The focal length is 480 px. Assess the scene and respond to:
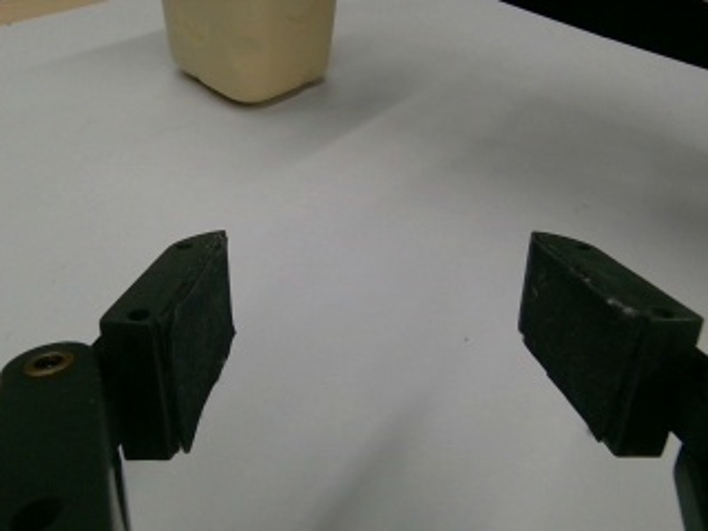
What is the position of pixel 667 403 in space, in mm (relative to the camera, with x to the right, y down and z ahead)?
(49, 22, 75)

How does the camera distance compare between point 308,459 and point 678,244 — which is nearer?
point 308,459

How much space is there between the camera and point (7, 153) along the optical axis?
231 millimetres

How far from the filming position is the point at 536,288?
0.099 meters

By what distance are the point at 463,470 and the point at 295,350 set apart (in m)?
0.070

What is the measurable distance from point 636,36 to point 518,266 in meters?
0.412

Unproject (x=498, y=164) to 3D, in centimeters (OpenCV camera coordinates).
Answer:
(8.5, -5.9, 28.2)

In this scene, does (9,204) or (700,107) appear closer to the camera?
(9,204)

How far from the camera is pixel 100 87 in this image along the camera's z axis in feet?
0.928

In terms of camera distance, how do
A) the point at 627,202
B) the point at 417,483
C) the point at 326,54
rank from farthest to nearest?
the point at 326,54, the point at 627,202, the point at 417,483

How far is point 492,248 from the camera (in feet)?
0.754

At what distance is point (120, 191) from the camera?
0.223 metres

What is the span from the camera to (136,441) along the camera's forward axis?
73 mm

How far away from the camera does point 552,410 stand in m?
0.173

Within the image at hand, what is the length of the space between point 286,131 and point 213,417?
0.175 m

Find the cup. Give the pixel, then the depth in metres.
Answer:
(248, 43), 0.255 metres

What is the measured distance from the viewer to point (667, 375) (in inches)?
2.90

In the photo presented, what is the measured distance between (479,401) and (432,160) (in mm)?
150
